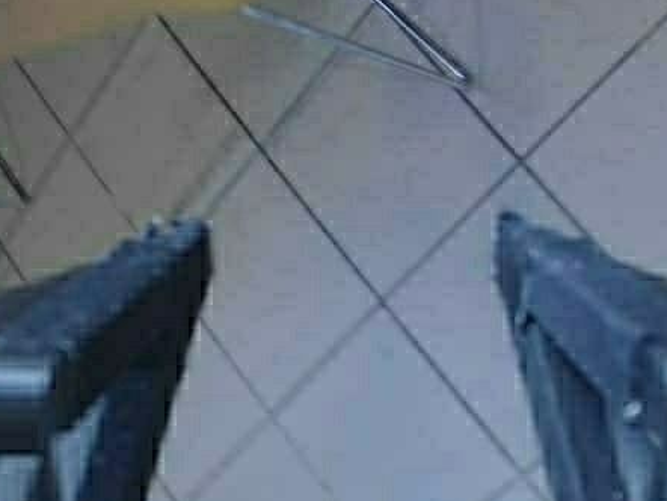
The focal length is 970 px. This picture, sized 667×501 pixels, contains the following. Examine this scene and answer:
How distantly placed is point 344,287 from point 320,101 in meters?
0.262

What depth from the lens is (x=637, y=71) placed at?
110.4 cm

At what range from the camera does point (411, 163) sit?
50.33 inches

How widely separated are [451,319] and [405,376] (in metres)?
0.116

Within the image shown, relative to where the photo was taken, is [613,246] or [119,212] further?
[119,212]

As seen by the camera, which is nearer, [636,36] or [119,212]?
[636,36]

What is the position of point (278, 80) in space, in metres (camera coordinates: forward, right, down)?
(1.359, -0.078, -0.239)

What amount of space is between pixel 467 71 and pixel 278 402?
0.581 meters

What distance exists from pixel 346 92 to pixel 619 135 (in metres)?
0.376

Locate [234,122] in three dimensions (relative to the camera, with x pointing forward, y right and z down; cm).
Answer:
(140.8, -14.3, -18.5)

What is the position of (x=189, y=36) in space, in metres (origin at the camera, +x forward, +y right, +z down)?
(1.423, -0.212, -0.314)

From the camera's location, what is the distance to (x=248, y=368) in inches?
58.79

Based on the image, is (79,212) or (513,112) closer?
(513,112)

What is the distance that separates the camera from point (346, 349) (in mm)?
1393

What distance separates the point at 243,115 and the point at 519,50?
429 millimetres

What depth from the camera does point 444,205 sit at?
4.150 feet

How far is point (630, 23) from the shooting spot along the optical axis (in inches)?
43.18

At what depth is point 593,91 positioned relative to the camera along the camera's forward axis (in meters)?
1.134

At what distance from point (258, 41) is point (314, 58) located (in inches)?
3.74

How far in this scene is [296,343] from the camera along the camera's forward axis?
4.715 feet

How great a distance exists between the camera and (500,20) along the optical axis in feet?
3.859
